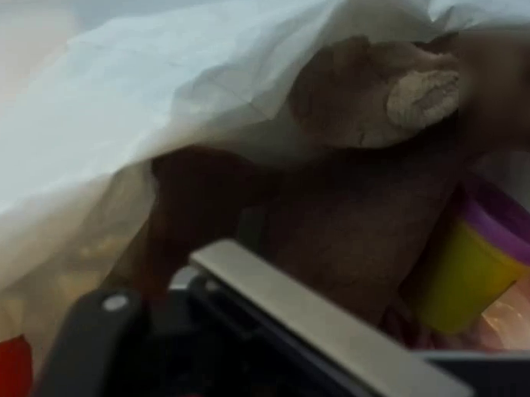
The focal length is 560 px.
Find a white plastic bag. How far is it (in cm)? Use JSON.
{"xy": [14, 225], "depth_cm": 13.7}
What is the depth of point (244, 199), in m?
0.181
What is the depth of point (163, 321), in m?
0.106
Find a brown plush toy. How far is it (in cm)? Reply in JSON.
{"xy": [424, 105], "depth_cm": 16.3}
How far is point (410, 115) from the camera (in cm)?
16.3
